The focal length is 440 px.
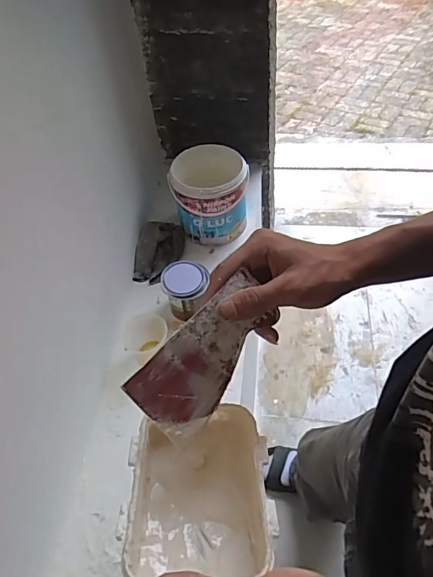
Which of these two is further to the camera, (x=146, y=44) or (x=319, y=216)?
(x=319, y=216)

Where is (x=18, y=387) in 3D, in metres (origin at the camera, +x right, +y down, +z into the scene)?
(-0.378, 0.180, 0.870)

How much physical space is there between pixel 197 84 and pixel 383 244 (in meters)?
0.900

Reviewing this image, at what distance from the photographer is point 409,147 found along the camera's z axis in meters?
2.546

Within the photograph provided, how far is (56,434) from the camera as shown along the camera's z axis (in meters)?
0.848

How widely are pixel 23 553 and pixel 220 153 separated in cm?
87.1

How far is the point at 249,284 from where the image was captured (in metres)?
0.351

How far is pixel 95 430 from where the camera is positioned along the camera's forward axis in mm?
865

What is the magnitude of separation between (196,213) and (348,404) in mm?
824

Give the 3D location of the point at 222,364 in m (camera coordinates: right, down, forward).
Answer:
(0.004, 0.056, 0.356)

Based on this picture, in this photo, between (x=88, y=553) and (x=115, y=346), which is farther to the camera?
(x=115, y=346)

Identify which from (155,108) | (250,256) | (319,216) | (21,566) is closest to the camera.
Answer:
(250,256)

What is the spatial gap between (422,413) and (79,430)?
0.688 meters

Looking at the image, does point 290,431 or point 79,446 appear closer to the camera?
point 79,446

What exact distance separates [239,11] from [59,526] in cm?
107.9

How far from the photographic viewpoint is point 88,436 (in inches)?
33.73

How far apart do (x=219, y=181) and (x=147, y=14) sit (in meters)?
0.424

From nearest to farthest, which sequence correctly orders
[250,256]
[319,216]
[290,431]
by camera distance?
[250,256], [290,431], [319,216]

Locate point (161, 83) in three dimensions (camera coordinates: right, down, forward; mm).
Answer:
(-143, -540, 1087)

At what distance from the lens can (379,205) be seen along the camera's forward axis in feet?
6.617

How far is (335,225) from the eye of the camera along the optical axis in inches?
76.31

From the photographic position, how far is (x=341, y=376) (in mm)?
1501

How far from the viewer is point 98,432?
0.864m
